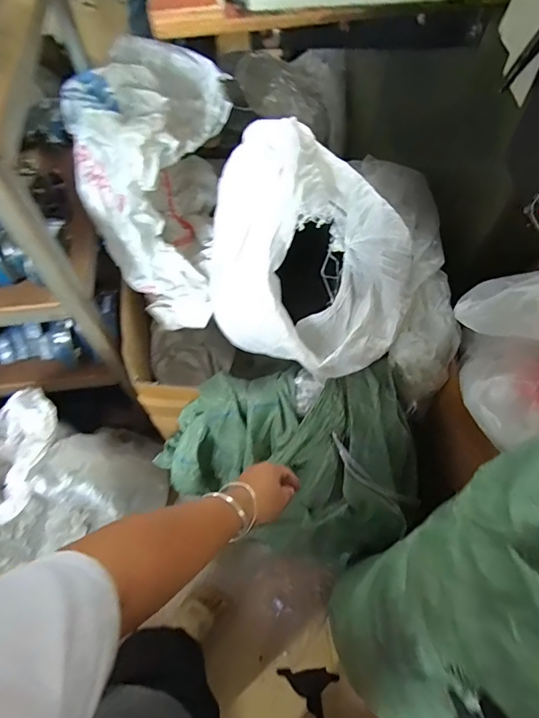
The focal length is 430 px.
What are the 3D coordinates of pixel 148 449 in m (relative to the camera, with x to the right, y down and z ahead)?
(-0.334, 0.250, 1.187)

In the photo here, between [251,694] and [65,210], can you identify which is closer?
[65,210]

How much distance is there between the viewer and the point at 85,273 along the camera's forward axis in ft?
2.70

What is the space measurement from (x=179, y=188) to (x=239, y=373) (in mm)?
468

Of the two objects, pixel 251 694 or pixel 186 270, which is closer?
pixel 186 270

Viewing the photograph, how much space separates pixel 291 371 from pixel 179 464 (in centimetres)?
30.8

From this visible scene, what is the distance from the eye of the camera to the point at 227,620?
112.1cm

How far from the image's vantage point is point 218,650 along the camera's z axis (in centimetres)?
110.2

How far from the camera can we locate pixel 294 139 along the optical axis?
1.773ft

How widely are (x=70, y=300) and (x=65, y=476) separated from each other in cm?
31.9

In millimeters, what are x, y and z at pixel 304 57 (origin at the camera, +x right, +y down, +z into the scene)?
(133, -1140, 1630)

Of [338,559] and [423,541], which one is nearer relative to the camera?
[423,541]

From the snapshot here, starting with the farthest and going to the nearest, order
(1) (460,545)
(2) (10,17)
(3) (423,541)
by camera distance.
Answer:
(2) (10,17) → (3) (423,541) → (1) (460,545)

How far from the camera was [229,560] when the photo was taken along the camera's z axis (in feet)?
3.73

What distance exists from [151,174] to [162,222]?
97 mm

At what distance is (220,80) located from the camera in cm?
85.0

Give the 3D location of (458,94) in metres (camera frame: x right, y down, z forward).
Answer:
(0.456, -0.638, 1.039)

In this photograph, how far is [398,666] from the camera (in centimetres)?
57.6

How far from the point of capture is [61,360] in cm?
102.8

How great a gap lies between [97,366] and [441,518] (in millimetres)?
796

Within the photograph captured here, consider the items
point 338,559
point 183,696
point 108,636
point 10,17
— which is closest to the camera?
point 108,636

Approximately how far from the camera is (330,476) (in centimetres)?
84.0

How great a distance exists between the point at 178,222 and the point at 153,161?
0.25 m
